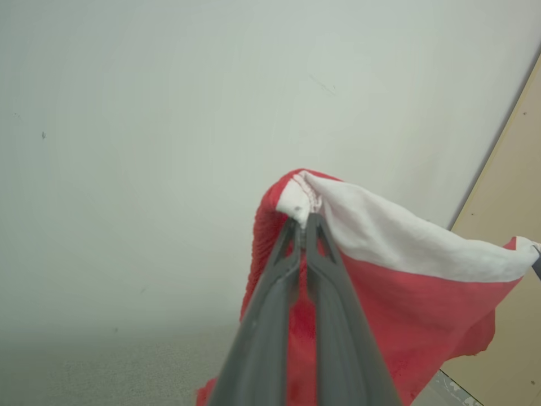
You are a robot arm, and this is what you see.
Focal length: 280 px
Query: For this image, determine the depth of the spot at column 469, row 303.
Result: ~0.146 meters.
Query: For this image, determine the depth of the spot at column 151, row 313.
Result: ~0.596 meters.
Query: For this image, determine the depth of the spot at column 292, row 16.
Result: ~0.542 meters.
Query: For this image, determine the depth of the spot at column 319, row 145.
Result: ~0.688 meters.
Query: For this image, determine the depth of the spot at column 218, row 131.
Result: ~0.553 meters.
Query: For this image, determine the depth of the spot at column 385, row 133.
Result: ~0.803 meters.
